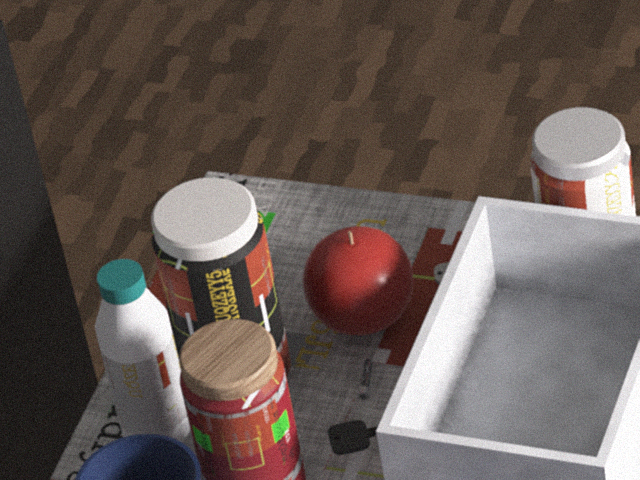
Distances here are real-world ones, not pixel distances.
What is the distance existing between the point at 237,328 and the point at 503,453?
188mm

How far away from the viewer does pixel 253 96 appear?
359.4 centimetres

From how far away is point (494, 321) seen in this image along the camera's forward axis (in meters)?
2.015

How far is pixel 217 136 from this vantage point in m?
3.547

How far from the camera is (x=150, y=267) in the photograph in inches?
133.39

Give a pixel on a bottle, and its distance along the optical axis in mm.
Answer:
[139, 354], 1910 mm

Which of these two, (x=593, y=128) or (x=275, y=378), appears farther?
(x=593, y=128)

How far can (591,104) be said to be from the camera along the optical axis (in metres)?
3.497

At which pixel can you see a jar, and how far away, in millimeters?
(239, 404), 1832 millimeters

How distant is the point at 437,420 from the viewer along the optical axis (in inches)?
76.55

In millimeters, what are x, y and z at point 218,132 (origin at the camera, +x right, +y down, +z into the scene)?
(-123, -131, 3552)

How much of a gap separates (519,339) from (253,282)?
0.657ft

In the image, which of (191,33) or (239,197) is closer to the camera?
(239,197)

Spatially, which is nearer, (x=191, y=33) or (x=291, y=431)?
(x=291, y=431)

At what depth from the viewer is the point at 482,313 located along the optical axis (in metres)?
2.015

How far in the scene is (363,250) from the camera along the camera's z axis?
78.23 inches

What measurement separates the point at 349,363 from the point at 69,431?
0.426 m

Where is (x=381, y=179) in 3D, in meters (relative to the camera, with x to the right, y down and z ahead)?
(0.073, -0.071, 3.448)

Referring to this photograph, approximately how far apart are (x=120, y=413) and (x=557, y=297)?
31.5 cm
